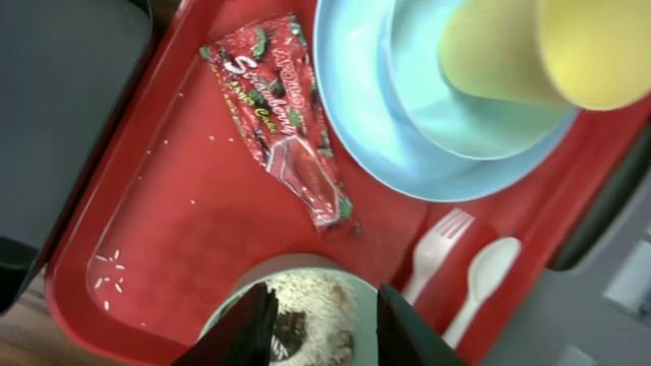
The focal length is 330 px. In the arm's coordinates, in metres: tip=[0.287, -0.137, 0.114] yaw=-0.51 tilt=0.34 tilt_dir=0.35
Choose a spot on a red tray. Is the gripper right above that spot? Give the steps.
Red tray: pixel (184, 208)
Going straight down, the gripper lands at: (282, 199)
Error right in the picture ≈ -0.060 m
Error up in the picture ≈ -0.004 m
Picture right, in the arm's axes = (cos(yaw), sin(yaw)) = (cos(-0.51), sin(-0.51)) = (0.873, -0.488)
Picture up, in the arm's axes = (-sin(yaw), cos(yaw)) = (0.488, 0.873)
Move = error right * picture right + error up * picture up = -0.060 * (0.873, -0.488) + (-0.004) * (0.488, 0.873) = (-0.054, 0.026) m
Goal = tip + move = (0.287, -0.137) + (-0.054, 0.026) = (0.233, -0.111) m
Distance to move = sqrt((-0.054)^2 + 0.026^2) = 0.060 m
Lined up (within 0.02 m)? 0.060 >= 0.02, so no
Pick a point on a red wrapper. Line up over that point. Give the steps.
Red wrapper: pixel (258, 59)
Going straight down, the gripper lands at: (282, 199)
Error right in the picture ≈ -0.013 m
Error up in the picture ≈ 0.083 m
Picture right, in the arm's axes = (cos(yaw), sin(yaw)) = (cos(-0.51), sin(-0.51)) = (0.873, -0.488)
Picture up, in the arm's axes = (-sin(yaw), cos(yaw)) = (0.488, 0.873)
Move = error right * picture right + error up * picture up = -0.013 * (0.873, -0.488) + 0.083 * (0.488, 0.873) = (0.029, 0.079) m
Goal = tip + move = (0.287, -0.137) + (0.029, 0.079) = (0.316, -0.058) m
Distance to move = sqrt(0.029^2 + 0.079^2) = 0.084 m
Already lined up (within 0.02 m)? 0.084 >= 0.02, so no
